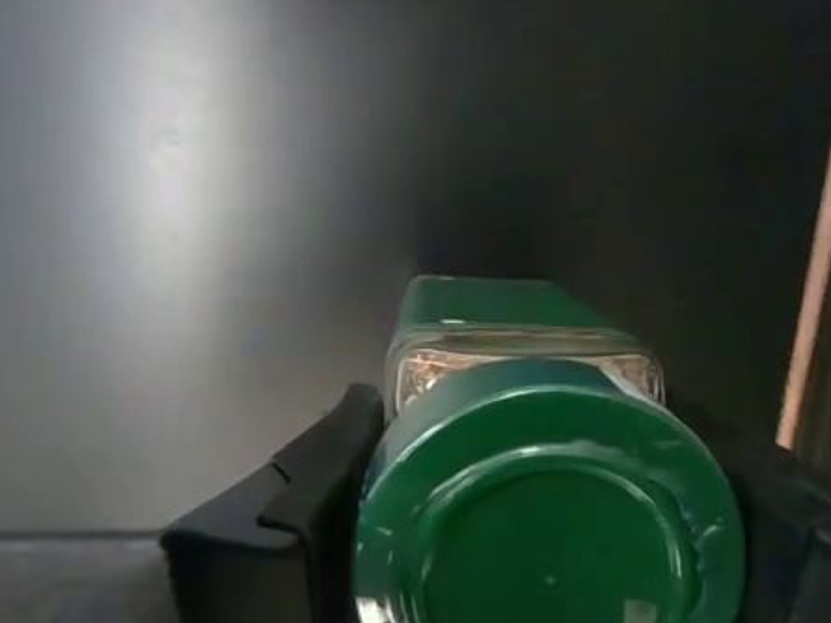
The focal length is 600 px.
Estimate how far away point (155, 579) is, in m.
0.04
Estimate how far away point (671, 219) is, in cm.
18.6
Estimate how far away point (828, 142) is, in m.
0.19
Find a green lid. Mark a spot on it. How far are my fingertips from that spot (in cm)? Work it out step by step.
Where the fingertips would meet: pixel (508, 415), depth ~ 11.0 cm
Green lid: pixel (548, 528), depth ~ 6.4 cm
Forward = object depth - fingertip depth = 6.4 - 11.0 = -4.6 cm
Right of the fingertips ~ 0.0 cm
Down from the fingertips ~ 0.4 cm
Distance = sqrt(forward**2 + right**2 + down**2) = sqrt((-4.6)**2 + 0.0**2 + 0.4**2) = 4.6 cm
